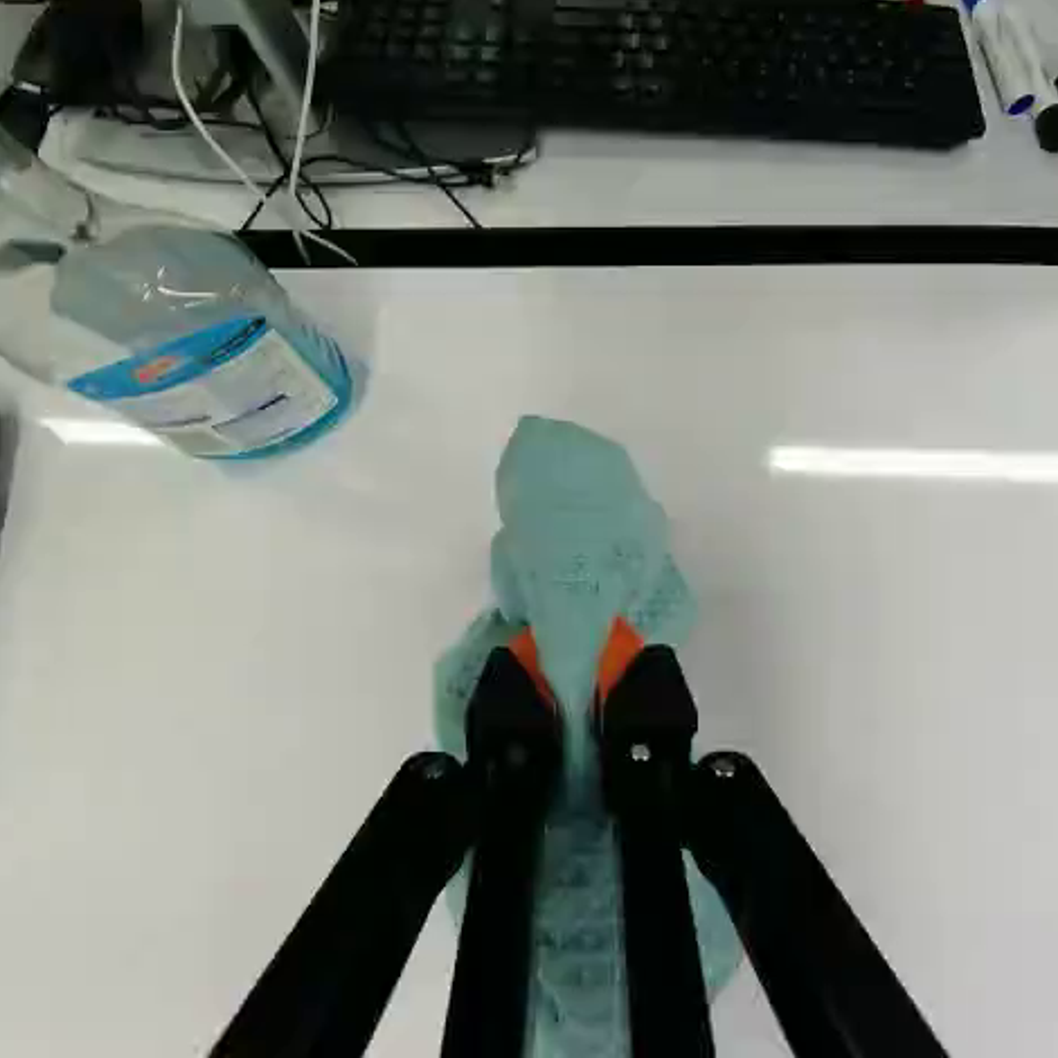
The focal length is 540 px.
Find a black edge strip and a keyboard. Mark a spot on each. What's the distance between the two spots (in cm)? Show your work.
Black edge strip: pixel (741, 246), depth: about 36.5 cm
Keyboard: pixel (622, 55), depth: about 35.0 cm
Difference in the image plane: about 14.5 cm
Depth difference = 36.5 - 35.0 = 1.5 cm
Total distance = sqrt(difference in the image plane^2 + depth difference^2) = sqrt(14.5^2 + 1.5^2) = 14.6 cm
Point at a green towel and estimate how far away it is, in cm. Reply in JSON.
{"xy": [581, 545], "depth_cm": 14.2}
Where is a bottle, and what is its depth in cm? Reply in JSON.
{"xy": [127, 305], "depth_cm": 21.8}
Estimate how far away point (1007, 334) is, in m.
0.346
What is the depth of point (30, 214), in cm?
18.2
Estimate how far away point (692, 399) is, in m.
0.346
